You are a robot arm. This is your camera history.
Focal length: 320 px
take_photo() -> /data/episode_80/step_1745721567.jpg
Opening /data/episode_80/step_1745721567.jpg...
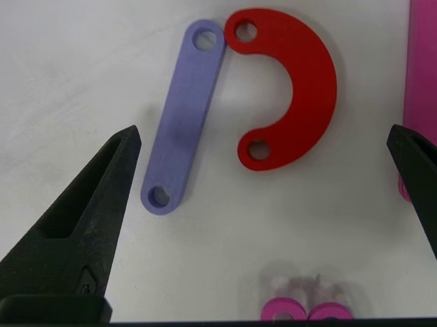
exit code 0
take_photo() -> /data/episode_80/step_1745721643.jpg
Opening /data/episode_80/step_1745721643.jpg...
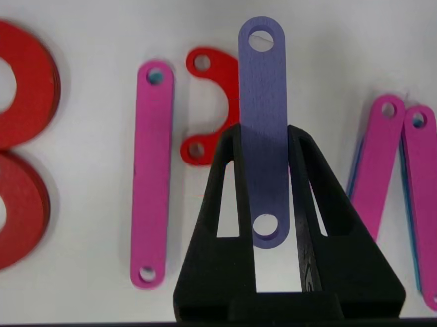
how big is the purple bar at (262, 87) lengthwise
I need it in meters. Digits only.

0.088

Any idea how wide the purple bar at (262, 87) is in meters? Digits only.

0.017

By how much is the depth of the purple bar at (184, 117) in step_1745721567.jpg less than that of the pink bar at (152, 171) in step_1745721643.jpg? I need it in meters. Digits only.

0.042

